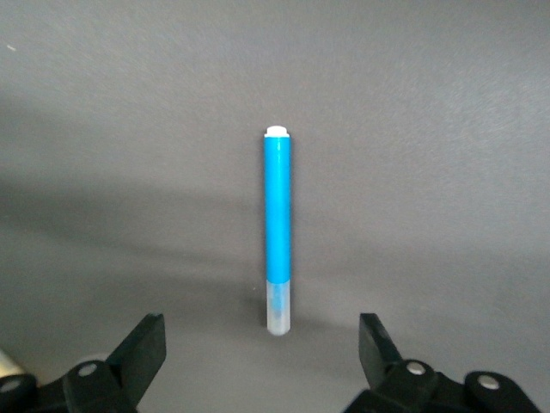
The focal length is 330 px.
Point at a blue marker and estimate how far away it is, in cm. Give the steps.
Location: (278, 139)
Opposite edges: (277, 126), (277, 335)
Apparent size = 335 − 126 = 209 px
Physical size ≈ 13.7 cm
Distance from the camera = focal length × physical size / apparent size = 330 × 13.7 / 209 = 21.6 cm
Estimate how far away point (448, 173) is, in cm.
21.1
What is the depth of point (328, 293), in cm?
22.6
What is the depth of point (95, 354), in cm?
23.9
